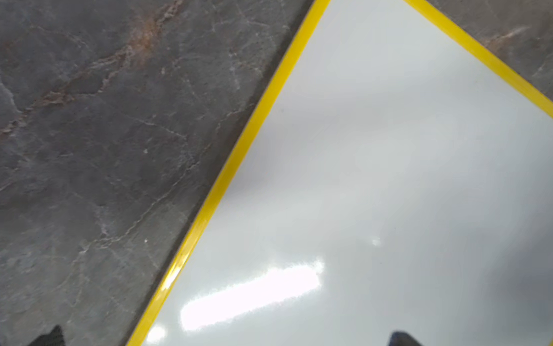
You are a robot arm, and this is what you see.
Input: ok so the surface at 60,52 and the surface at 474,162, which one is further away from the camera in this shot
Output: The surface at 474,162.
Input: For the surface at 351,295 and the surface at 204,44, whose distance to the camera is larger?
Output: The surface at 351,295.
Input: is the surface at 504,219 behind the surface at 54,0 depth-wise
Output: Yes.
Input: Could you work out the distance between the surface at 54,0 and the surface at 504,219, in inches? Round it.
Output: 9 in.
